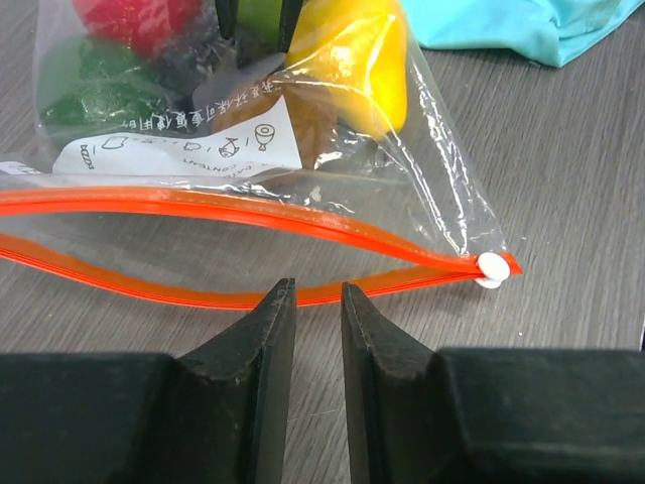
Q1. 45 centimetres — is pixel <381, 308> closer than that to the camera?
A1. Yes.

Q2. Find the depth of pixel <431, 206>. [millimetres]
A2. Depth: 229 millimetres.

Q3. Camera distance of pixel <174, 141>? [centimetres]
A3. The camera is 18.9 centimetres from pixel <174, 141>.

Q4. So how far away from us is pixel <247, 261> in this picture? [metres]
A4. Around 0.224 metres.

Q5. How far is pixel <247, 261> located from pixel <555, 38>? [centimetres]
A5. Best guess: 24.5 centimetres.

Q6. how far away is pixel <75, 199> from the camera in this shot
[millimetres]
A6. Estimated at 130 millimetres.

